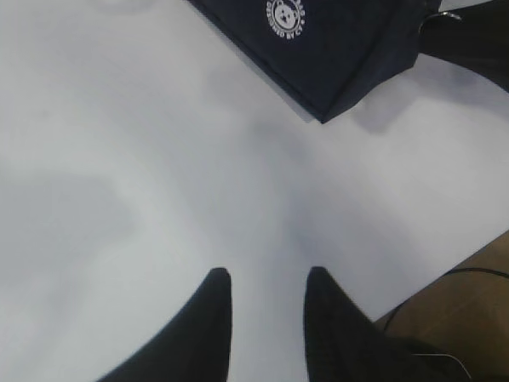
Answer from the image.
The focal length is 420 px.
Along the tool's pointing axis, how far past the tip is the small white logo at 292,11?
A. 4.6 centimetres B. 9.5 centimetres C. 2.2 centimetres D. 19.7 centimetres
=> D
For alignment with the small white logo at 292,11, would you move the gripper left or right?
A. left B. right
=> B
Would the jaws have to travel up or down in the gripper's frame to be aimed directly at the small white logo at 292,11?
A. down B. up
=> B
